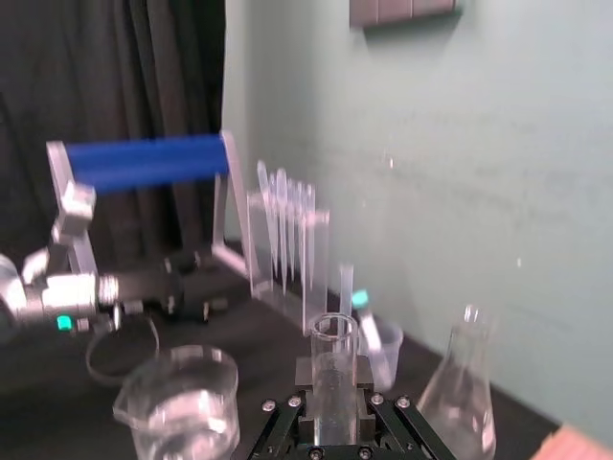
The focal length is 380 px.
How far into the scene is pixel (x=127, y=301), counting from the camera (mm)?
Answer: 442 millimeters.
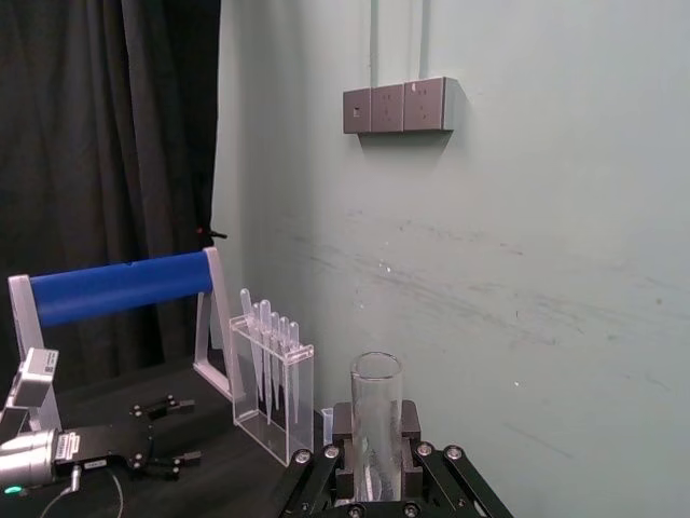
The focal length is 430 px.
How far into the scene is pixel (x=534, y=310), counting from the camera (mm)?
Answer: 684 millimeters.
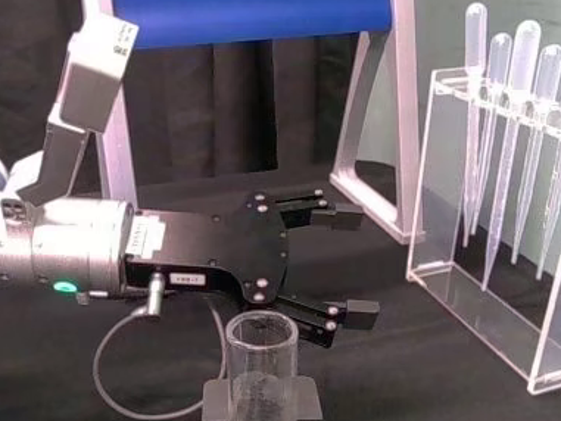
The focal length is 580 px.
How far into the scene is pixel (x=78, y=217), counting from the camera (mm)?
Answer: 330 millimeters.
